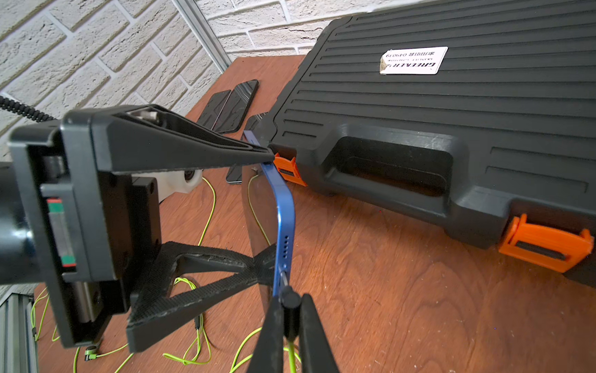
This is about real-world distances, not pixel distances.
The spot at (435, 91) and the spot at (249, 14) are 49.2 cm apart.
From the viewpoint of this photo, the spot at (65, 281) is 10.2 cm away.
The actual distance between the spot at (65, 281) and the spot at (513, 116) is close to 29.1 cm.
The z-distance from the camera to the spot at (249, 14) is 52.8 cm.
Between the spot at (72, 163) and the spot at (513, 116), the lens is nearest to the spot at (72, 163).
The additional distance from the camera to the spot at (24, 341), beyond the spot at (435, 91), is 18.0 cm.
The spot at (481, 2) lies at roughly 25.4 cm from the camera.
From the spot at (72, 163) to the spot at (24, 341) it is 56.1 cm.
